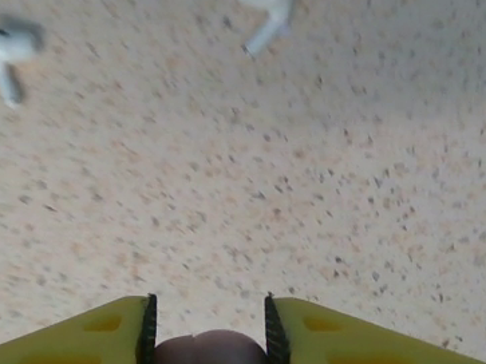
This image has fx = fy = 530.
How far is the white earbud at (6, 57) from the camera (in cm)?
22.0
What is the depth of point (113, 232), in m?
0.212
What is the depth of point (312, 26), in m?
0.200
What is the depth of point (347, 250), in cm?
19.6
